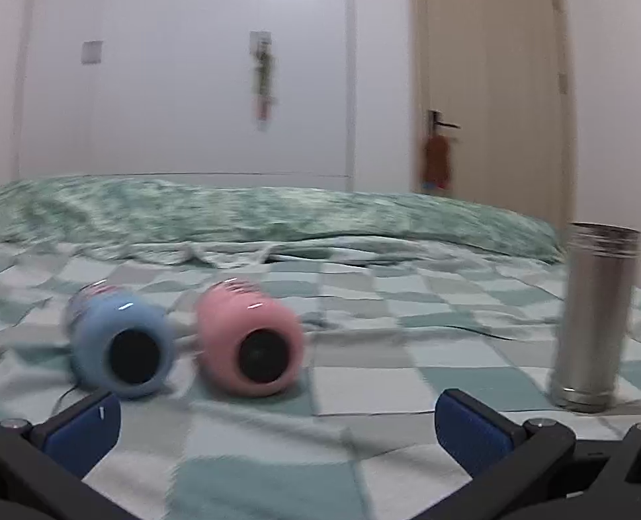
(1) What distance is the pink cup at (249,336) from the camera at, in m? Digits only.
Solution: 0.366
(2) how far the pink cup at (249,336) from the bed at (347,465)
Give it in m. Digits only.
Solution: 0.136
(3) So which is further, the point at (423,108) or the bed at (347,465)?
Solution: point at (423,108)
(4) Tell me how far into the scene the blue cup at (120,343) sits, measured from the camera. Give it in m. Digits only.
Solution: 0.341
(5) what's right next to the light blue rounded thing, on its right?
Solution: a pink rounded thing
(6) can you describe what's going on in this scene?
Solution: a gripper with dark blue pads is facing a bed covered in a green, grey and white checkered sheet. a blue and a pink rounded object are lying on their sides on the left, and a silver metallic cylinder stands on the right. behind them there's a long bunched-up green patterned cloth, a white wall and a light wooden door.
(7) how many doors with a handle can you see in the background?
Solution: just one
